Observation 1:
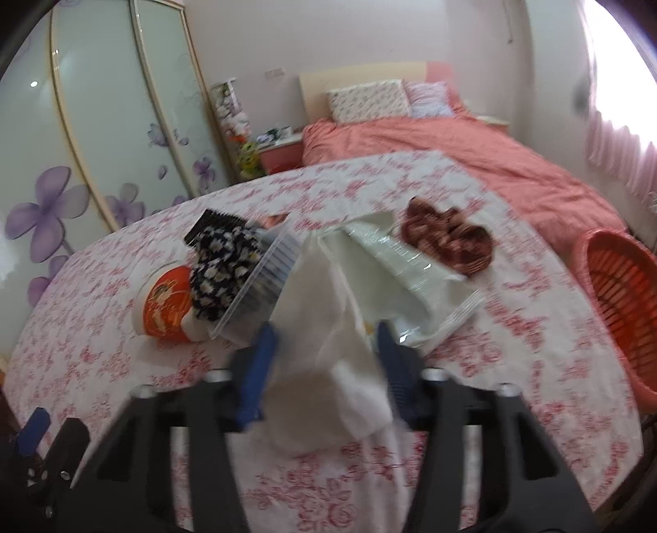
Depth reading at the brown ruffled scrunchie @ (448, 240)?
0.189 m
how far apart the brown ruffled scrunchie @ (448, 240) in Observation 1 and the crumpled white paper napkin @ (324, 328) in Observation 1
0.138 m
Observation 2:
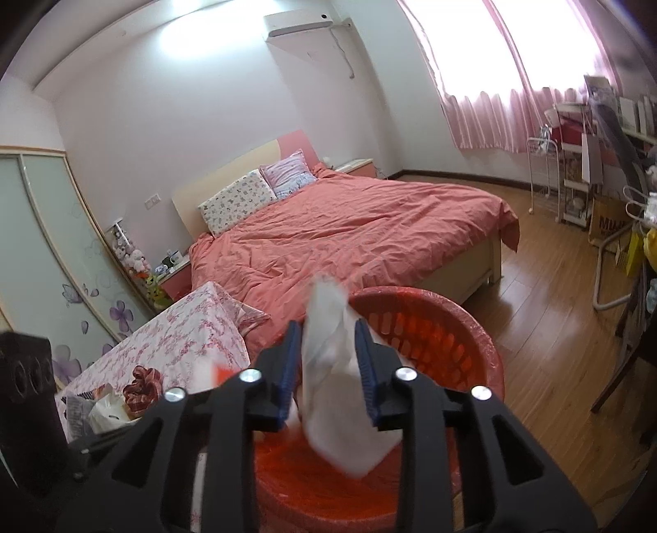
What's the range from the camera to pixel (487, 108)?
1.488 m
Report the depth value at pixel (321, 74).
2.242 m
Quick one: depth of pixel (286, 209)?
1.885 m
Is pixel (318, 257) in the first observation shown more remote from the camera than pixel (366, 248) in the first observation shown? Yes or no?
no
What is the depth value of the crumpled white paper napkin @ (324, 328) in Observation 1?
0.107 m
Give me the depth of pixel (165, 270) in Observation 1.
0.215 m
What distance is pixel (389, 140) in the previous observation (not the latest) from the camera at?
1.390 m
